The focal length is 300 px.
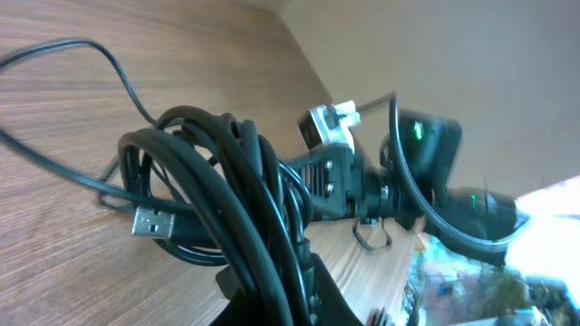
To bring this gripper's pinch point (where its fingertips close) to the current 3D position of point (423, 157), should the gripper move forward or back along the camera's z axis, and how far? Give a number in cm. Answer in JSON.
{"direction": "forward", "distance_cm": 19.8}

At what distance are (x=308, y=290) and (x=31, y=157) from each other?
1.010ft

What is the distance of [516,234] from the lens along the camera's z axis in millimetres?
275

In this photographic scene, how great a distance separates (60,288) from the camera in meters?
0.235

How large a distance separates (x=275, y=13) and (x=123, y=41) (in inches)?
22.48

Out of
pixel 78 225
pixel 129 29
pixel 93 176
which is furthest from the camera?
pixel 129 29

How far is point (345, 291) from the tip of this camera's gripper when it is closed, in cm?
45.4

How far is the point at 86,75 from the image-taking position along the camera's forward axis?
33.8 centimetres

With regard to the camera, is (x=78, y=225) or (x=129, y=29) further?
(x=129, y=29)

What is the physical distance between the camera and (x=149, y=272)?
0.289m

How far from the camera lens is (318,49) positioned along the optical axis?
0.860 meters

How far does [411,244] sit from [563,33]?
581mm

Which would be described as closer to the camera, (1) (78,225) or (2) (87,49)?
(1) (78,225)

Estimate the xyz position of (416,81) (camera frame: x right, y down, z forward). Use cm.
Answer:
(32.5, -21.2, 75.7)

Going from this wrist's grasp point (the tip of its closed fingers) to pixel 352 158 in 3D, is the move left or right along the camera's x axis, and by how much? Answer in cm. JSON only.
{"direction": "right", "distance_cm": 5.7}

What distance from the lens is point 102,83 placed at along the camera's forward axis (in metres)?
0.348

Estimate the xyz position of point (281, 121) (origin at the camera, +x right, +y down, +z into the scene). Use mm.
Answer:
(-19, -86, 604)

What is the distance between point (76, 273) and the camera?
247mm

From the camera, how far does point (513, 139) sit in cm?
68.6

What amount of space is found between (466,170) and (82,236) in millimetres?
808

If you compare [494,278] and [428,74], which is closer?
[428,74]

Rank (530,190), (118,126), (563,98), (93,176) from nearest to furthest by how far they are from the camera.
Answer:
(93,176)
(118,126)
(563,98)
(530,190)

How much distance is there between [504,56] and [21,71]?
85.0 centimetres

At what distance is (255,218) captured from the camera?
7.3 centimetres

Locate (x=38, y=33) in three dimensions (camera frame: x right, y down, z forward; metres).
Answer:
(-0.277, -0.143, 0.320)

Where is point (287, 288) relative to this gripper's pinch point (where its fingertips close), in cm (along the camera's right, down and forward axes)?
(0.0, -0.4, -2.6)

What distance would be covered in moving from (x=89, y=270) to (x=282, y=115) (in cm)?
44.3
